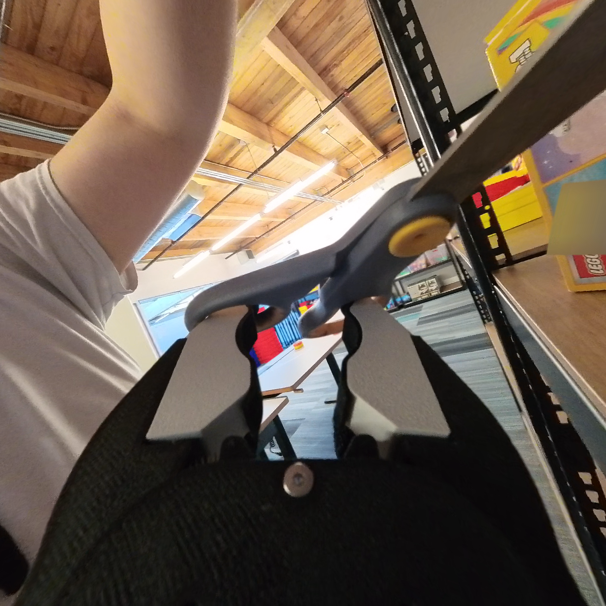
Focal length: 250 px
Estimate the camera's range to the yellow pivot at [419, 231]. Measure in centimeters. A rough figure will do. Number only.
8
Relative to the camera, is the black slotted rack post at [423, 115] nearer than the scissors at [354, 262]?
no
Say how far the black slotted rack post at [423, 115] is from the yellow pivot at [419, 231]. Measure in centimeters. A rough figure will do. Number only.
38
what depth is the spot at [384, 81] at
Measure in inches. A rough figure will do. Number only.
138
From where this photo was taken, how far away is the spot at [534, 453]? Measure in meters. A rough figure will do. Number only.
1.34
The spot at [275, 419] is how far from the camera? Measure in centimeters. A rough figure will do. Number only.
179
